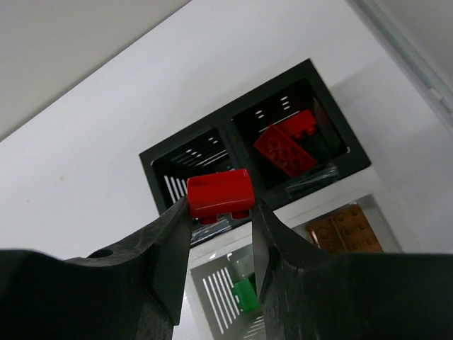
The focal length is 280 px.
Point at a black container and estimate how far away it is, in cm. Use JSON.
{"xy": [230, 138], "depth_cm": 25.6}
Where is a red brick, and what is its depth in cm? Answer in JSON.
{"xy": [219, 193], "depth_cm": 14.0}
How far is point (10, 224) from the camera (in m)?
0.496
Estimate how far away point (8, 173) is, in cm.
51.9
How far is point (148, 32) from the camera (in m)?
0.472
